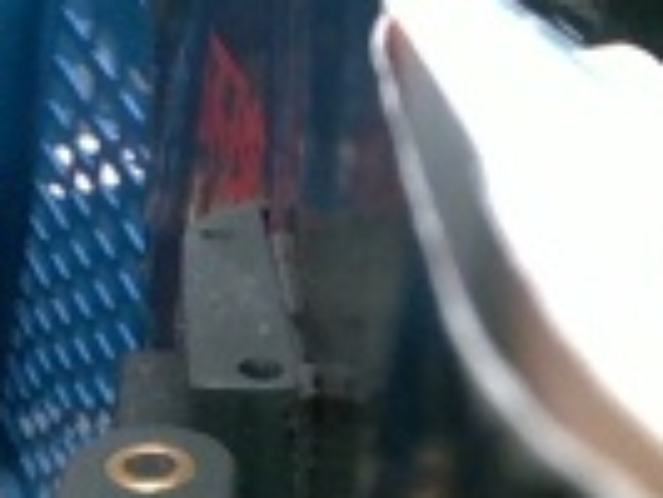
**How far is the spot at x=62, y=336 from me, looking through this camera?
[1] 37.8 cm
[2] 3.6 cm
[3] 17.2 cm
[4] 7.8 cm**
[1]

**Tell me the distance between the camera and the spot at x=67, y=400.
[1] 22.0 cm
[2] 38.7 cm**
[2]

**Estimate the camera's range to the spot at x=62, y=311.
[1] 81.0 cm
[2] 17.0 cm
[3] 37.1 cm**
[3]

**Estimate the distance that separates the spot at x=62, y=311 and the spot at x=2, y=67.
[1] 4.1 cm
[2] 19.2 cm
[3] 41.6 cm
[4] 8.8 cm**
[4]

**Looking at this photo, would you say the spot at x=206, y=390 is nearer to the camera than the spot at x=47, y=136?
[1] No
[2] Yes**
[2]

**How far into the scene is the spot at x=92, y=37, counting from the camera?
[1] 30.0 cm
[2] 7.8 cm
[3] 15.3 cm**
[1]

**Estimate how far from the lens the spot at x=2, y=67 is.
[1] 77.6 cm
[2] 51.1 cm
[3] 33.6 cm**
[3]

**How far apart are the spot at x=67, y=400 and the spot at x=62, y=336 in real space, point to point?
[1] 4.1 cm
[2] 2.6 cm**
[2]

